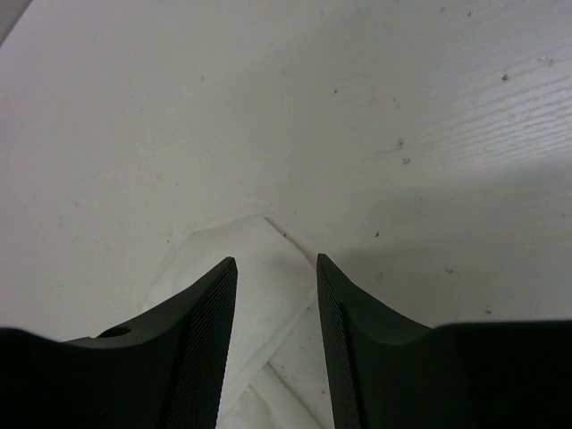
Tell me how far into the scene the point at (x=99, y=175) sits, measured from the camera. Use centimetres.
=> around 29.6 cm
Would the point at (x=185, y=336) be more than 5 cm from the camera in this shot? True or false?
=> true
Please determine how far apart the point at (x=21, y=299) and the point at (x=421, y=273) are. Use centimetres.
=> around 48.2 cm
